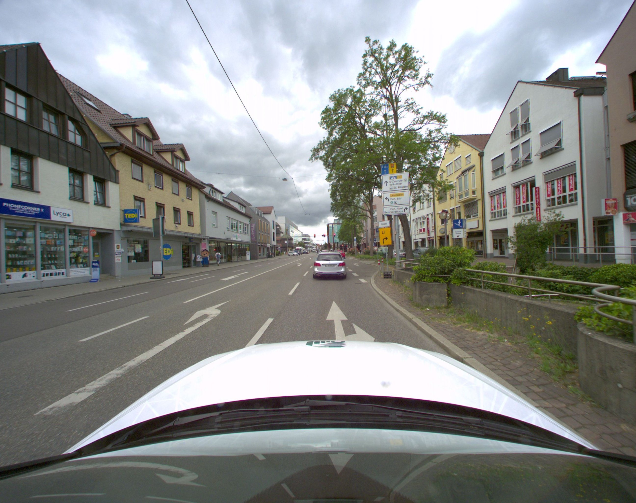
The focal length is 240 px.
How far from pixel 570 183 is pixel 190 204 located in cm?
3269

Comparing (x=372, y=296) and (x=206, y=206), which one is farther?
(x=206, y=206)

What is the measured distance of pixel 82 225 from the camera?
1339 centimetres

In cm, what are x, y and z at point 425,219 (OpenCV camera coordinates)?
(1801, -525, 4180)

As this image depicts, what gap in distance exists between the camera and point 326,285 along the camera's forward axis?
1066 cm

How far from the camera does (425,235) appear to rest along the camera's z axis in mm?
41573

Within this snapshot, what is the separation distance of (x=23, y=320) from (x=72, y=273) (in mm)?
9355

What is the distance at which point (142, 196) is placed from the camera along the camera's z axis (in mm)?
18167

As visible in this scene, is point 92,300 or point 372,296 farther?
point 92,300

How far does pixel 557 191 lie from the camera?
18358mm

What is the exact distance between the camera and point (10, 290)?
404 inches

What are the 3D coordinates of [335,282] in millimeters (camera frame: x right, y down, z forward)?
(638, 1540, 11577)

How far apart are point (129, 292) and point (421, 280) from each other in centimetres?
1154

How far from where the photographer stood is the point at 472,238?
108 ft

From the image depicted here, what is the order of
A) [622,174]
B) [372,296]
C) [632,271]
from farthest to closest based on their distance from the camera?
[622,174] > [632,271] > [372,296]

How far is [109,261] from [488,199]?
111 ft

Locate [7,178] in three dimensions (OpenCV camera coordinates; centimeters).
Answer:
(-1361, -304, 1028)

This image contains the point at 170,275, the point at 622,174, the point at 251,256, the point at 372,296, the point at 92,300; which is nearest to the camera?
the point at 372,296

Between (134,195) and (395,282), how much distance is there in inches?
752

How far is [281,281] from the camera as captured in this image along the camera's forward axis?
1205 cm

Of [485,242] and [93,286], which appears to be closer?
[93,286]

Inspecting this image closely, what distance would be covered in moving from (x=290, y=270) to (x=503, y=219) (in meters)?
21.7

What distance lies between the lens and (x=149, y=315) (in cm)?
577
